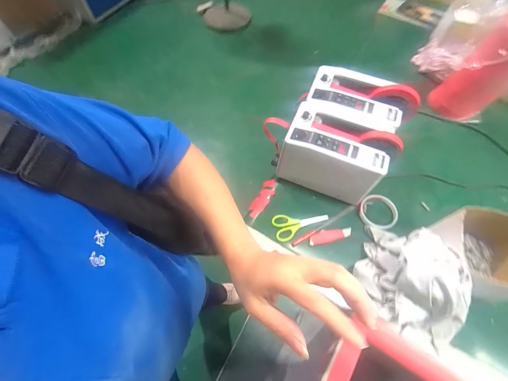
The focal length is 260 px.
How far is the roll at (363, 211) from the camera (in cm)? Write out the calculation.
Edges: (358, 213), (398, 212)
True size across the line of sight ≈ 9.2 cm
Apparent size = √((398 - 358)² + (213 - 212)²) = 40 px
Depth = focal length × true size / apparent size = 260 × 9.2 / 40 = 59.8 cm
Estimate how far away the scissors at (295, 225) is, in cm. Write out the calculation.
Edges: (271, 219), (327, 219)
True size across the line of sight ≈ 12.9 cm
Apparent size = 327 - 271 = 56 px
Depth = focal length × true size / apparent size = 260 × 12.9 / 56 = 59.9 cm
